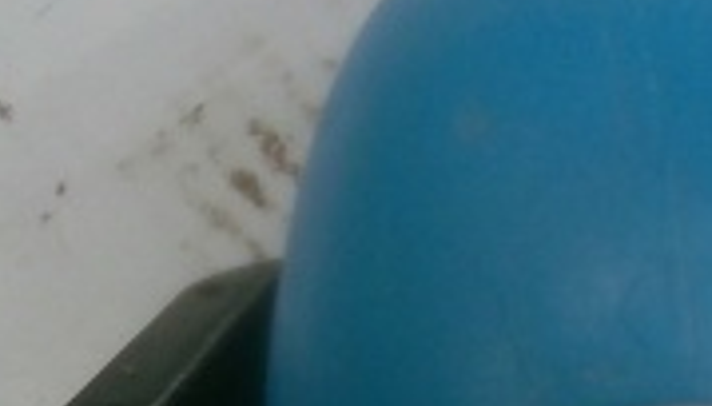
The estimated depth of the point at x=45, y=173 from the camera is 23 cm.
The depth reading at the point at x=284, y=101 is 22 cm.
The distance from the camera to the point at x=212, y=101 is 22 cm.
